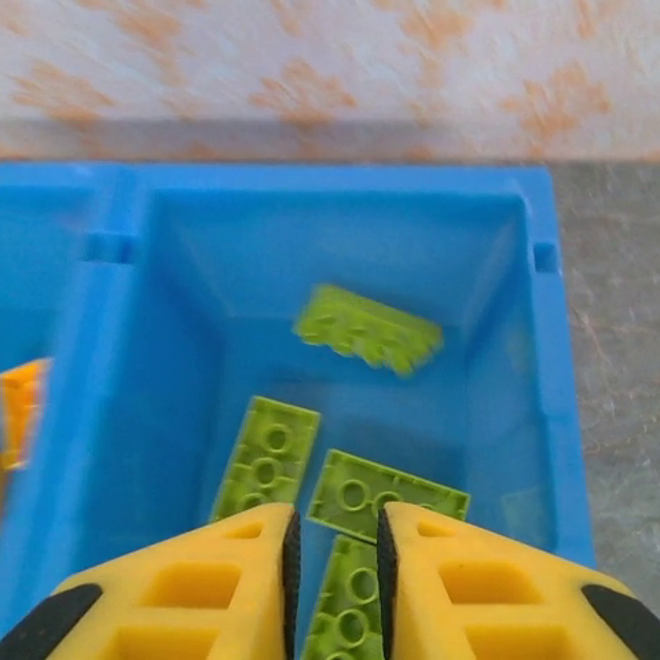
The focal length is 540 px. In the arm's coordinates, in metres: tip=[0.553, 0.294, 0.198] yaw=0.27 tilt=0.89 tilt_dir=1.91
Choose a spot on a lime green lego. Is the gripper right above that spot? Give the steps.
Lime green lego: pixel (344, 608)
Where the gripper would land: (366, 553)
Gap right in the image ≈ -0.010 m
Gap up in the image ≈ -0.020 m
Image right, in the arm's axes = (cos(yaw), sin(yaw)) = (cos(0.27), sin(0.27)) = (0.964, 0.267)
Image up, in the arm's axes = (-sin(yaw), cos(yaw)) = (-0.267, 0.964)
Move = gap right * image right + gap up * image up = -0.010 * (0.964, 0.267) + (-0.020) * (-0.267, 0.964) = (-0.004, -0.022) m
Goal = tip + move = (0.553, 0.294) + (-0.004, -0.022) = (0.549, 0.272) m
Distance to move = sqrt((-0.004)^2 + (-0.022)^2) = 0.022 m
Lined up (within 0.02 m)? 0.022 >= 0.02, so no
